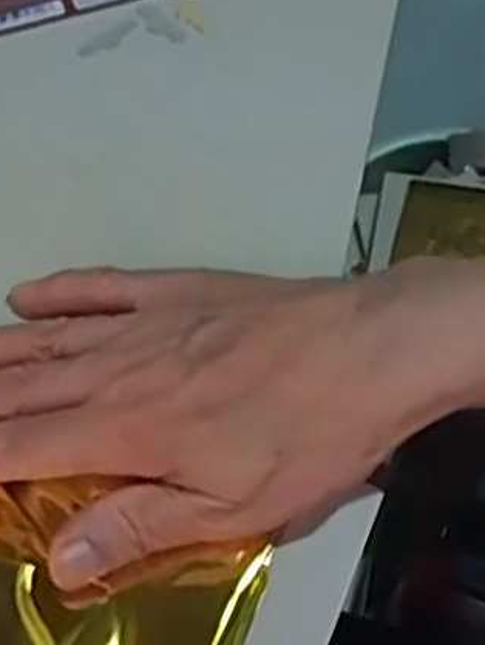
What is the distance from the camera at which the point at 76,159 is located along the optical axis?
391mm

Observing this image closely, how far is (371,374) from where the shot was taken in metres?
0.277

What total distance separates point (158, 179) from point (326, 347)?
0.473ft

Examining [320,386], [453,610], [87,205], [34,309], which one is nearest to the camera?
[320,386]

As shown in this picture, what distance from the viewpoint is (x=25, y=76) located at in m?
0.396

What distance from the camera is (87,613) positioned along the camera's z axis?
11.26 inches

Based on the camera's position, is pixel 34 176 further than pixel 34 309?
Yes

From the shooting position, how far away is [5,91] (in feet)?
1.297

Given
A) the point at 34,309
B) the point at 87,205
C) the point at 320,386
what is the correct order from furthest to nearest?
the point at 87,205, the point at 34,309, the point at 320,386

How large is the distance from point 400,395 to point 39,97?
0.203m

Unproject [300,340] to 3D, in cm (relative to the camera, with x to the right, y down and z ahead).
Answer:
(1.6, 0.5, 28.0)

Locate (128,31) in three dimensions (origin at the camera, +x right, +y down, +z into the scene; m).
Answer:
(-0.046, -0.118, 0.404)

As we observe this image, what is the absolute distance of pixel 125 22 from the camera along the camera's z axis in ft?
1.337

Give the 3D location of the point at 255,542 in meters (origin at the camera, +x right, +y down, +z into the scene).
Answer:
(0.004, 0.065, 0.291)

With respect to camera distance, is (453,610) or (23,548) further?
(453,610)

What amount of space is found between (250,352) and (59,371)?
0.212 ft

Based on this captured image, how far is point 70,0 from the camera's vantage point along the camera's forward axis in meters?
0.414

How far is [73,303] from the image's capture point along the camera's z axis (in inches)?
12.81

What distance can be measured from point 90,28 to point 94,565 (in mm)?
230

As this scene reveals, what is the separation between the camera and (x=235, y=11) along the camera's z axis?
417mm

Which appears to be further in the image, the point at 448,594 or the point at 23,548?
the point at 448,594

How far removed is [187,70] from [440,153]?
662 mm
